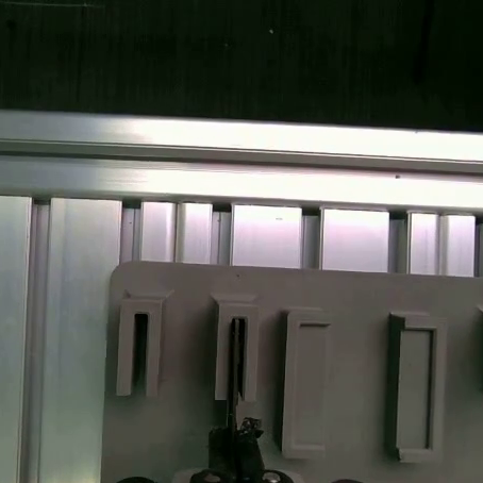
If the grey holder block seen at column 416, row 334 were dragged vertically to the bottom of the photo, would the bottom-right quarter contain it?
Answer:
yes
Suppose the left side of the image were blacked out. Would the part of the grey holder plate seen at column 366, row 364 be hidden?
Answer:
no
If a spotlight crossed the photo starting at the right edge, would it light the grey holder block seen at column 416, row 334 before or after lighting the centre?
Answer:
before
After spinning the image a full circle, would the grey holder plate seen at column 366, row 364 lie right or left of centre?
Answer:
right
